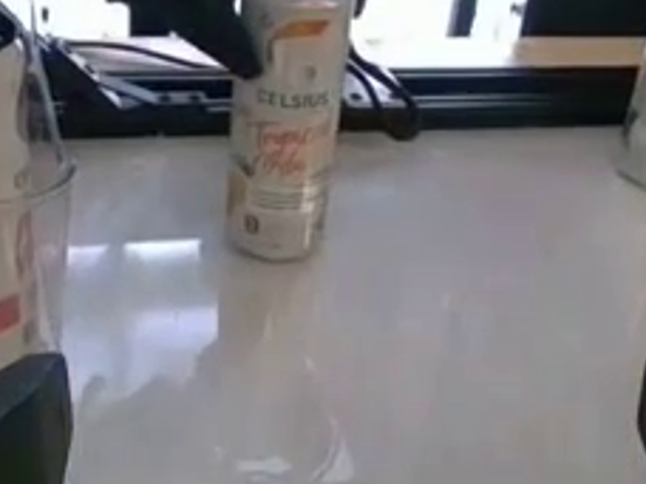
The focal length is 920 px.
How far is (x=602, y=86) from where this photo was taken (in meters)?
0.767

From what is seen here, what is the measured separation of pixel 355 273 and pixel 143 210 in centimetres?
13.5

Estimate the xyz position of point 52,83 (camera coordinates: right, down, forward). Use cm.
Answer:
(-17.8, -10.4, 59.0)

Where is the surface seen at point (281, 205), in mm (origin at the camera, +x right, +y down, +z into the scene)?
(-23, -20, 502)

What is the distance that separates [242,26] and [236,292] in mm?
141

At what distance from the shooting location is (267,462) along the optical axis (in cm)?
39.7

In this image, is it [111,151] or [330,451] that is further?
[111,151]

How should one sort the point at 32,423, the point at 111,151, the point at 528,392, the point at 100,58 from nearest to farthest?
1. the point at 32,423
2. the point at 528,392
3. the point at 111,151
4. the point at 100,58

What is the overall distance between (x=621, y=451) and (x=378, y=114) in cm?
31.3

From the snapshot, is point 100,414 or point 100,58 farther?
point 100,58

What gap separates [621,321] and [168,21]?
29.4 centimetres

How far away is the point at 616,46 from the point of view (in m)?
0.876

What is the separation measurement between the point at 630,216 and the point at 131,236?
0.327 meters

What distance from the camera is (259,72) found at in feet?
1.511

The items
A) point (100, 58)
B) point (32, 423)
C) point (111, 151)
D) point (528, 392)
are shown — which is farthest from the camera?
point (100, 58)

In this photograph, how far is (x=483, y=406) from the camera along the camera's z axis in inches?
17.49

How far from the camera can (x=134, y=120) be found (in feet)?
2.024

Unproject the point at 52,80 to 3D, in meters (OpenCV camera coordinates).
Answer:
(-0.178, -0.106, 0.589)

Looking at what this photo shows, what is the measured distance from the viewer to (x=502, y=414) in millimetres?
442

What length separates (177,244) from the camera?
1.721 ft

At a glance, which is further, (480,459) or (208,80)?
(208,80)

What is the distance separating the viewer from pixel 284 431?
413mm

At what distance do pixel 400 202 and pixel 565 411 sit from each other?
19.5 cm
